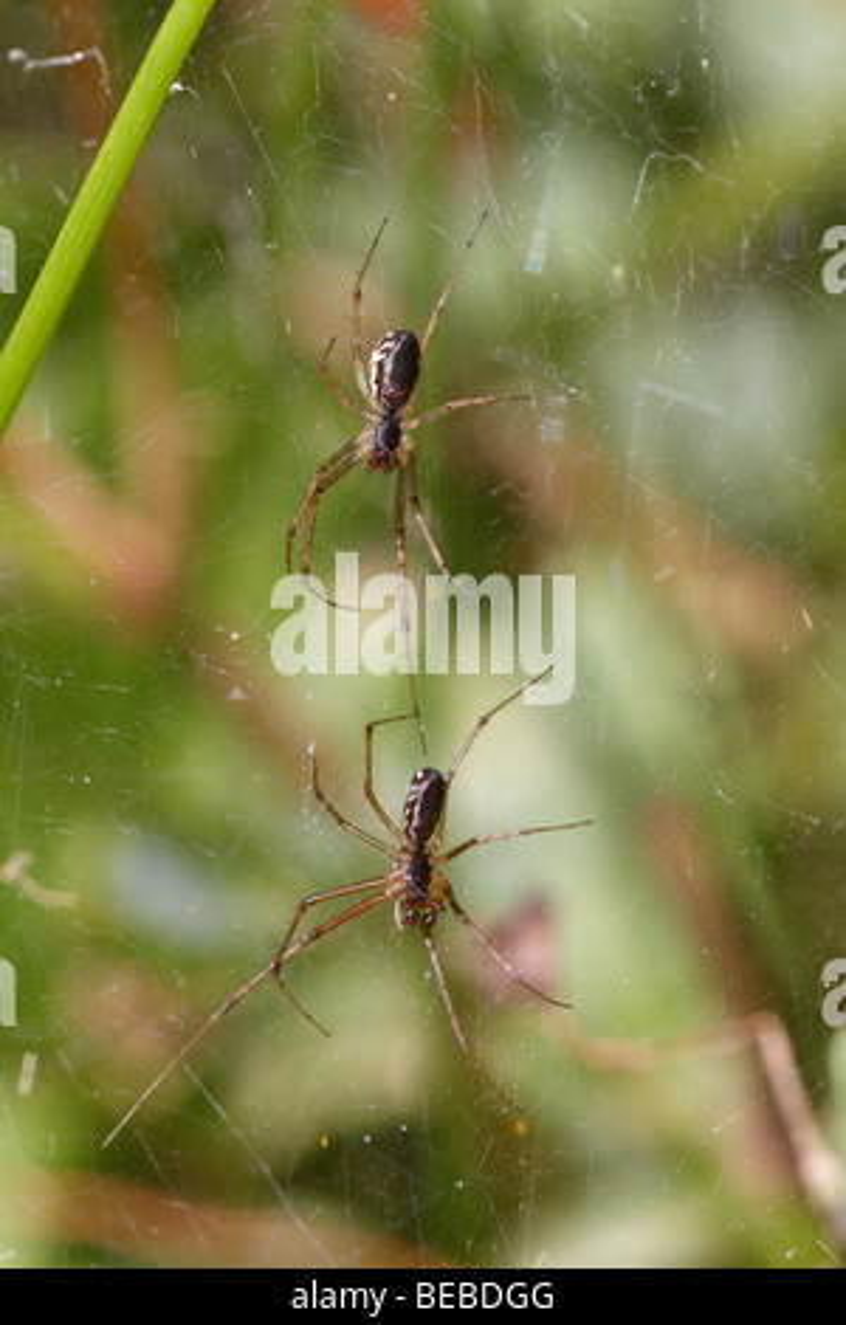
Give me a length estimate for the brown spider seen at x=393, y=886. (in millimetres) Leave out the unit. 24
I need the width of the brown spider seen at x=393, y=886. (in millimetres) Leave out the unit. 14
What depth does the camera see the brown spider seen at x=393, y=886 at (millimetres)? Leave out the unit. 94
